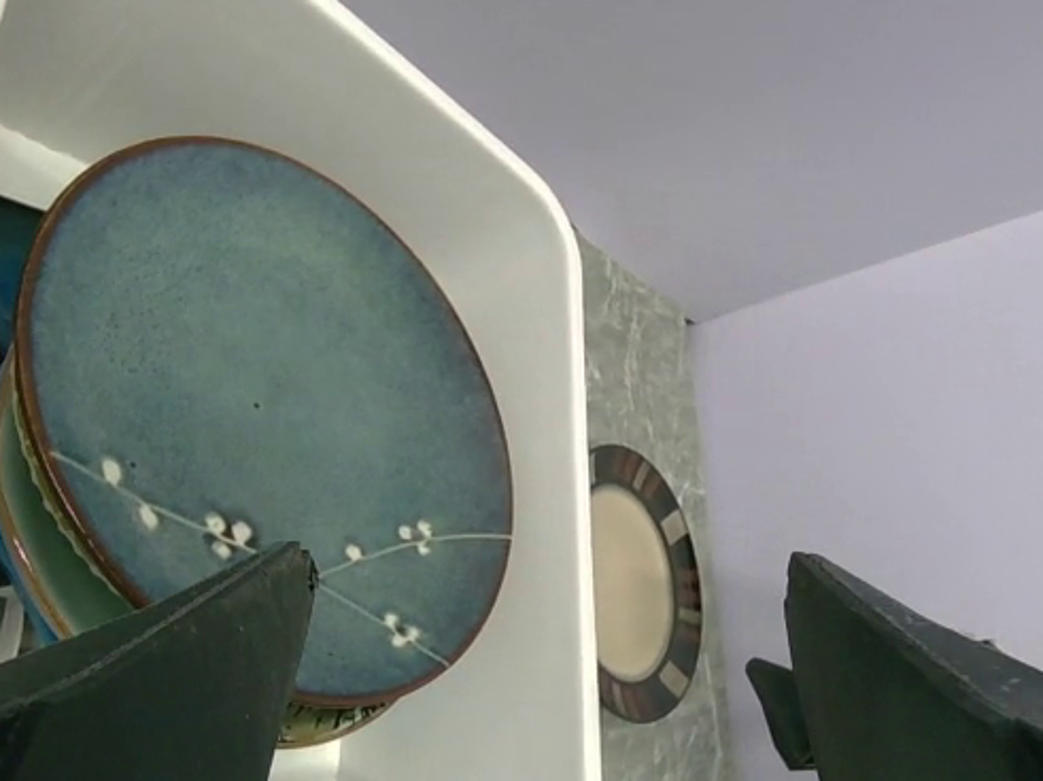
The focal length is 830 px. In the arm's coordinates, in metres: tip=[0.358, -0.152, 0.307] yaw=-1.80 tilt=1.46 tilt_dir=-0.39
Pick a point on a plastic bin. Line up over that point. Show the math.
Plastic bin: at (549, 357)
Going straight down, the gripper lands at: (115, 672)
Offset right in the picture ~ 0.161 m
Offset up in the picture ~ 0.193 m
Picture right, in the arm's axes = (cos(yaw), sin(yaw)) = (cos(-1.80), sin(-1.80)) = (-0.227, -0.974)
Picture up, in the arm's axes = (-sin(yaw), cos(yaw)) = (0.974, -0.227)
Move = offset right * picture right + offset up * picture up = 0.161 * (-0.227, -0.974) + 0.193 * (0.974, -0.227) = (0.151, -0.201) m
New position = tip + move = (0.358, -0.152) + (0.151, -0.201) = (0.509, -0.353) m
Distance to move = sqrt(0.151**2 + (-0.201)**2) = 0.251 m
Lined up to begin with (within 0.02 m)? 0.251 >= 0.02, so no
